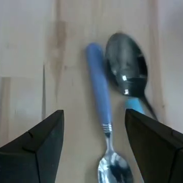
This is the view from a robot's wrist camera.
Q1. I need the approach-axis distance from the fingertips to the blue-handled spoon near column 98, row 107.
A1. 0.060 meters

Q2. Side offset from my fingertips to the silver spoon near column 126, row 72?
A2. Right 0.035 meters

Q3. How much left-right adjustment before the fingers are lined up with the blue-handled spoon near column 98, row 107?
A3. Right 0.006 meters

